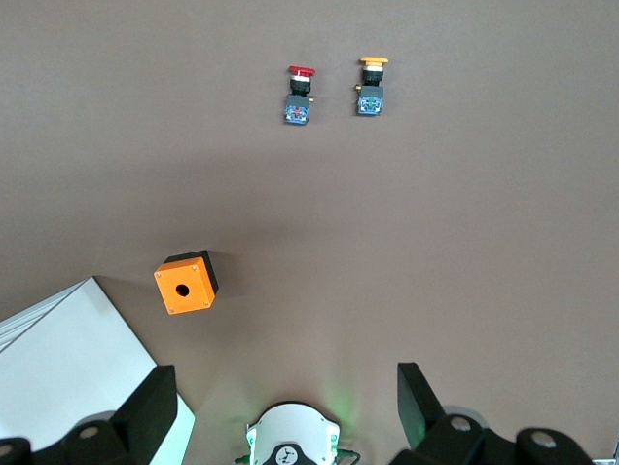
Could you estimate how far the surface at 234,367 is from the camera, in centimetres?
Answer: 72.4 centimetres
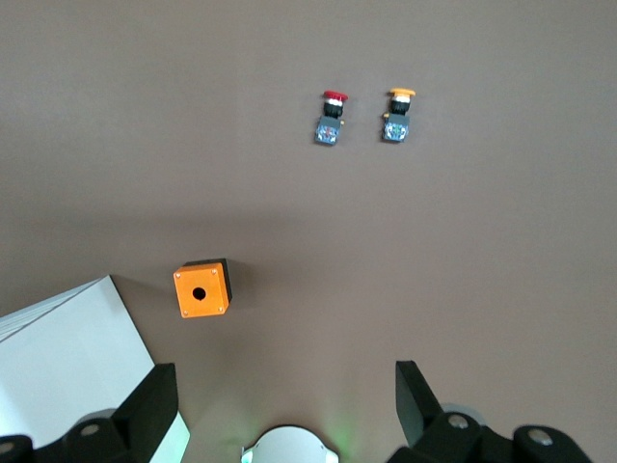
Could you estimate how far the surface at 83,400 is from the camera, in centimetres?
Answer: 49.3 centimetres
